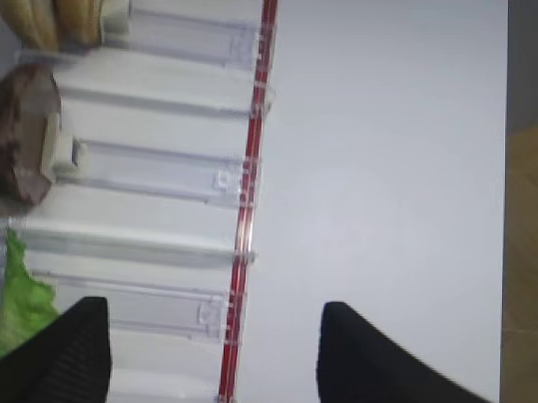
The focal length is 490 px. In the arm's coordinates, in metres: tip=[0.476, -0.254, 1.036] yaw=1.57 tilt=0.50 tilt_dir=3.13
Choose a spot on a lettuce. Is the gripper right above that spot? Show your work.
Lettuce: at (26, 313)
Spot straight below the gripper: (216, 298)
Error right in the picture ≈ -0.103 m
Error up in the picture ≈ -0.005 m
Picture right, in the arm's axes = (cos(yaw), sin(yaw)) = (cos(1.57), sin(1.57)) = (0.001, 1.000)
Picture up, in the arm's axes = (-sin(yaw), cos(yaw)) = (-1.000, 0.001)
Move = error right × picture right + error up × picture up = -0.103 × (0.001, 1.000) + (-0.005) × (-1.000, 0.001) = (0.005, -0.103) m
Goal = tip + move = (0.476, -0.254) + (0.005, -0.103) = (0.481, -0.357) m
Length of the move = √(0.005² + (-0.103)²) = 0.103 m
Lined up (within 0.02 m)? 0.103 ≥ 0.02, so no
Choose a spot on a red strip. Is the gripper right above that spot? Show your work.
Red strip: at (246, 214)
Spot straight below the gripper: (216, 298)
Error right in the picture ≈ 0.022 m
Error up in the picture ≈ 0.062 m
Picture right, in the arm's axes = (cos(yaw), sin(yaw)) = (cos(1.57), sin(1.57)) = (0.001, 1.000)
Picture up, in the arm's axes = (-sin(yaw), cos(yaw)) = (-1.000, 0.001)
Move = error right × picture right + error up × picture up = 0.022 × (0.001, 1.000) + 0.062 × (-1.000, 0.001) = (-0.062, 0.022) m
Goal = tip + move = (0.476, -0.254) + (-0.062, 0.022) = (0.414, -0.232) m
Length of the move = √((-0.062)² + 0.022²) = 0.066 m
Lined up (within 0.02 m)? 0.066 ≥ 0.02, so no
